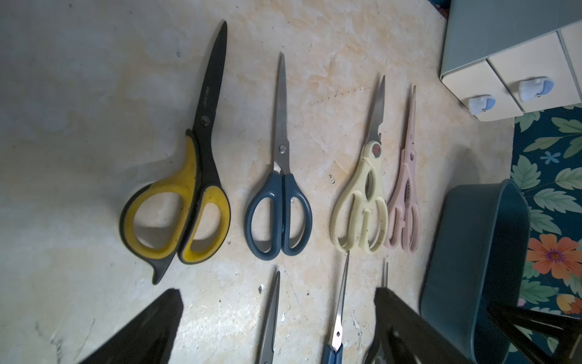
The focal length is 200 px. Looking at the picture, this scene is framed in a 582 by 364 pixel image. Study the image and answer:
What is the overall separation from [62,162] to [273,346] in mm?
205

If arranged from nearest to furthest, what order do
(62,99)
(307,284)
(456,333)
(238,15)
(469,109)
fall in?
(62,99) → (238,15) → (307,284) → (456,333) → (469,109)

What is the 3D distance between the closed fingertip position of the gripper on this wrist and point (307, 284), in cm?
12.2

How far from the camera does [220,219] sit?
163 millimetres

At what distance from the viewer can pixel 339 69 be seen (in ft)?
0.71

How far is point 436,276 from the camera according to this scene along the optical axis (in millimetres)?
299

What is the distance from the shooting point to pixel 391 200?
26.3 centimetres

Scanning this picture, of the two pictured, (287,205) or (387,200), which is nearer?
(287,205)

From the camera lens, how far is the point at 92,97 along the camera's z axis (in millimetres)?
124

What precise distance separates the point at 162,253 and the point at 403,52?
0.34 metres

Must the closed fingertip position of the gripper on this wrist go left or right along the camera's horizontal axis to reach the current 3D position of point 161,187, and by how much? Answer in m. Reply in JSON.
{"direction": "left", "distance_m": 0.078}

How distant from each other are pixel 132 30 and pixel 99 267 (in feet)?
0.47

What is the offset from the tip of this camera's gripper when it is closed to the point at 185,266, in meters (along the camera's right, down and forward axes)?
(-0.072, 0.007, 0.057)

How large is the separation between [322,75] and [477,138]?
0.38m

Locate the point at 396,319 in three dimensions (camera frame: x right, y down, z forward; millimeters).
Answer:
(45, 50, 80)

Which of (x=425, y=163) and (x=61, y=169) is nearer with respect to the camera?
(x=61, y=169)

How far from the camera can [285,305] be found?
194 mm

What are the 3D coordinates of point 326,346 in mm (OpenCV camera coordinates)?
(48, 162, 215)

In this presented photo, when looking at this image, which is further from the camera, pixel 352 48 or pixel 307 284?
pixel 352 48

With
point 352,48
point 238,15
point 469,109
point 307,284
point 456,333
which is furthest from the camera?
point 469,109

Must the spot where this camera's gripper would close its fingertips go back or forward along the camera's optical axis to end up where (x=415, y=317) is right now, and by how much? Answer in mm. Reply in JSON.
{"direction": "back", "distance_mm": 21}

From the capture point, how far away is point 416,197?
295 mm

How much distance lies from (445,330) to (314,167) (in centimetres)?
28.2

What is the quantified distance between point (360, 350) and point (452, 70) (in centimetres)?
37.9

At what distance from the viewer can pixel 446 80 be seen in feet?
1.01

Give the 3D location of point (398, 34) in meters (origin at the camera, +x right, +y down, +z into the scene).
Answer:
(0.152, -0.182, 0.264)

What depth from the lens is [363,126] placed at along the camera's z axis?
237 mm
